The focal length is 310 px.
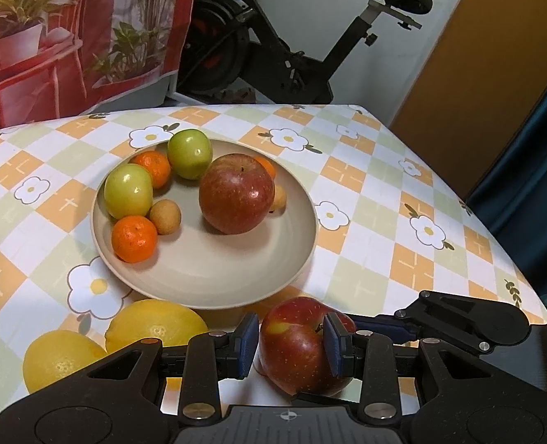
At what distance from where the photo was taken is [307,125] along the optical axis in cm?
45.7

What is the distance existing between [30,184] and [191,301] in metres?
0.227

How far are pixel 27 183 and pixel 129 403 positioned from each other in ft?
1.026

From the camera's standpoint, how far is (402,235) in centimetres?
33.6

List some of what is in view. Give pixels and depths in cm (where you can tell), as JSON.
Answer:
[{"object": "red apple", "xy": [295, 352], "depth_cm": 15.4}, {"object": "beige plate", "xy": [213, 295], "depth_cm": 22.2}, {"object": "exercise bike", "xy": [279, 64]}]

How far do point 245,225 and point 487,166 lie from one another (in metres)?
0.802

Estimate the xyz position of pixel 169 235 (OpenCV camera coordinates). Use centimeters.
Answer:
(-8.9, 1.0, 25.2)

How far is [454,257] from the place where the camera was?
0.336 meters

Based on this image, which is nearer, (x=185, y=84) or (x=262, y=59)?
(x=262, y=59)

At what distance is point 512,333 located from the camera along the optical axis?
0.471ft

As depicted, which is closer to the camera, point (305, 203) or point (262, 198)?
point (262, 198)

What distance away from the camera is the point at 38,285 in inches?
7.43

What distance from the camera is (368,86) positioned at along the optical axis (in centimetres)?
128.0

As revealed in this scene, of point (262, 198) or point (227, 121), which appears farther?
point (227, 121)

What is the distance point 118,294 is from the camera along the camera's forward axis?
0.208 m

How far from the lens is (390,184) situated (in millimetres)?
405

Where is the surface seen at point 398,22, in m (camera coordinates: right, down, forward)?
(0.425, -0.718, 0.855)

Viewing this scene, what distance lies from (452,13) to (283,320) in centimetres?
82.1
